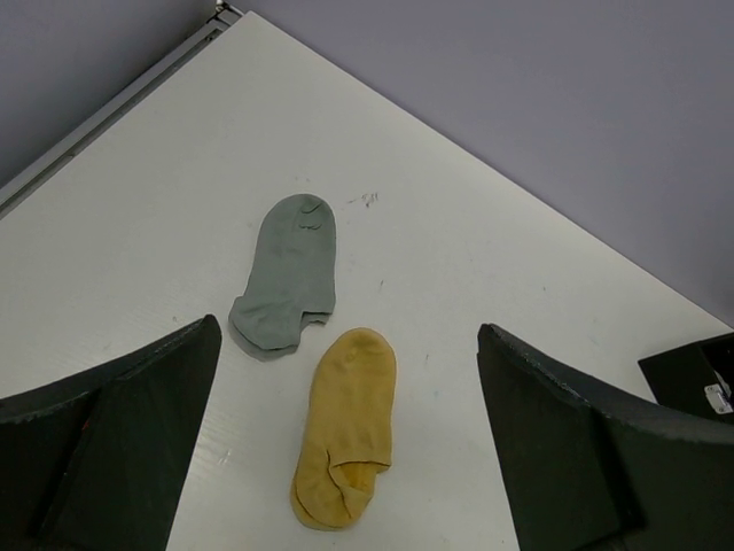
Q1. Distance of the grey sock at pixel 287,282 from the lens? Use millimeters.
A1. 405 mm

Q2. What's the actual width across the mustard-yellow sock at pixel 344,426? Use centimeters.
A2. 7.5 cm

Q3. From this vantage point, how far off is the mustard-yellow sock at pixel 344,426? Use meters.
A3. 0.366 m

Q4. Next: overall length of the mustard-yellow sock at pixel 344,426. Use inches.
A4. 6.2 in

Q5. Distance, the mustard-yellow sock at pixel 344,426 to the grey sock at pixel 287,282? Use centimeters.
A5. 13.4 cm

